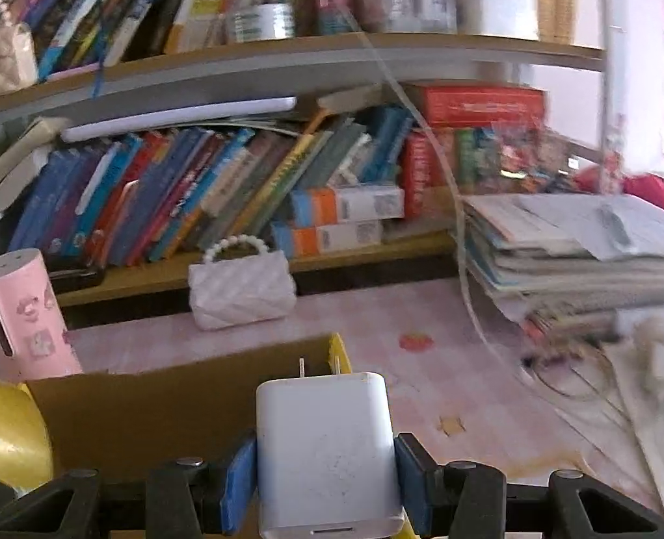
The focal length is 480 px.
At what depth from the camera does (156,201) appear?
25.50 inches

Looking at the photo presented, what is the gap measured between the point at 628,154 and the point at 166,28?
102.1 cm

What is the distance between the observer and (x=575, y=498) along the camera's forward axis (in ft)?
0.245

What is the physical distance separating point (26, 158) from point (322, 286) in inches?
17.85

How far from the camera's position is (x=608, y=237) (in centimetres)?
46.0

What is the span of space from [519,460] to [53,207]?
665 mm

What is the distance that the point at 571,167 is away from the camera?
70.6cm

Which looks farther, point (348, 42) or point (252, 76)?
point (252, 76)

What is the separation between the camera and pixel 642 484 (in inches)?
12.08

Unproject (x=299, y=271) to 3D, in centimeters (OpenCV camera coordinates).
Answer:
(-4.6, 0.3, 68.5)

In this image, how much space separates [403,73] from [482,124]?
0.547 feet

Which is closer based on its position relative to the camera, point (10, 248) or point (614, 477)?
point (614, 477)

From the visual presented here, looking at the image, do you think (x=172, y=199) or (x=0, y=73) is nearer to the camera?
(x=0, y=73)

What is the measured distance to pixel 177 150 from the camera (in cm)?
62.9

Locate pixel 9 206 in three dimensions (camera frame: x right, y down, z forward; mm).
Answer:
(-442, -101, 562)

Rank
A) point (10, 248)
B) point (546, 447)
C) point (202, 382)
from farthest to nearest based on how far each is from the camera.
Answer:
1. point (10, 248)
2. point (546, 447)
3. point (202, 382)

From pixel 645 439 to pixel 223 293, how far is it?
0.470 m

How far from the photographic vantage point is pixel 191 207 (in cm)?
66.1

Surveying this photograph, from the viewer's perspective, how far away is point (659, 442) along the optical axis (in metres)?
0.334

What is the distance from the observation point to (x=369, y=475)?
12.0 centimetres

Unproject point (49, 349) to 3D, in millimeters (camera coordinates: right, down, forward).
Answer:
(-279, 72, 417)

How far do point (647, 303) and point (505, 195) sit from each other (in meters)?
0.238

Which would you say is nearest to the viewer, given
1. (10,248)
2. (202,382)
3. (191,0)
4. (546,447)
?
(202,382)
